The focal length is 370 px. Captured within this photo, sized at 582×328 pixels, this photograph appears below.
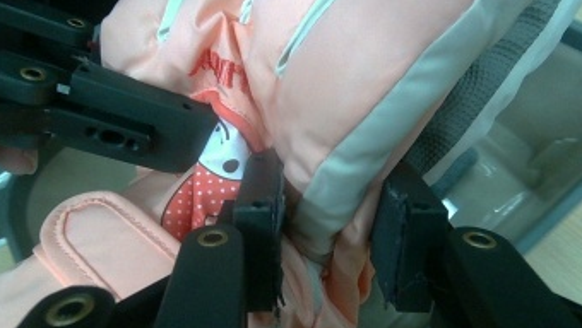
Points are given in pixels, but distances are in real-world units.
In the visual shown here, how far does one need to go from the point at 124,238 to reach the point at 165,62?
0.049 meters

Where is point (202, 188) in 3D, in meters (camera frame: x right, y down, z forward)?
(-0.026, 0.007, 0.108)

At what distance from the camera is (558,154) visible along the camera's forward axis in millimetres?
203

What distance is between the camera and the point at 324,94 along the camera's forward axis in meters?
0.069

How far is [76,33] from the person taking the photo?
0.109 metres

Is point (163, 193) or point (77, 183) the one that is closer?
point (163, 193)

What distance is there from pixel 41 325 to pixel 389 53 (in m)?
0.063

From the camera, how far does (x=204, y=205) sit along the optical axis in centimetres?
10.8

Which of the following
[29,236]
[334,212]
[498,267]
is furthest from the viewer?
[29,236]

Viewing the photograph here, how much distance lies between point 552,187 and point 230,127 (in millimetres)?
178

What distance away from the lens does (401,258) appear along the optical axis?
68mm

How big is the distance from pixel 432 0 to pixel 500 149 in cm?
21.0

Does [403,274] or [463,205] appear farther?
[463,205]

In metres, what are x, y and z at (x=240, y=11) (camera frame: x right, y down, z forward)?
(-0.014, -0.042, 0.102)

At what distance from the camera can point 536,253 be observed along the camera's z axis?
0.211 meters

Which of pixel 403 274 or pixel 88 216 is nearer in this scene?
pixel 403 274

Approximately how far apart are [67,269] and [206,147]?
0.046 meters

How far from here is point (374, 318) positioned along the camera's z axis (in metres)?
0.210

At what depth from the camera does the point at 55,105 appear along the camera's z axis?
87mm

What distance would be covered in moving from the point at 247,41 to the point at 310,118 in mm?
38

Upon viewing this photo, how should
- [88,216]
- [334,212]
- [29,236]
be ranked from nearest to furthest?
[334,212], [88,216], [29,236]

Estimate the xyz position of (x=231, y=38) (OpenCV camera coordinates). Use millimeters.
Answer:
(-16, -34, 99)

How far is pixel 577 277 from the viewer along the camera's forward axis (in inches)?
7.99
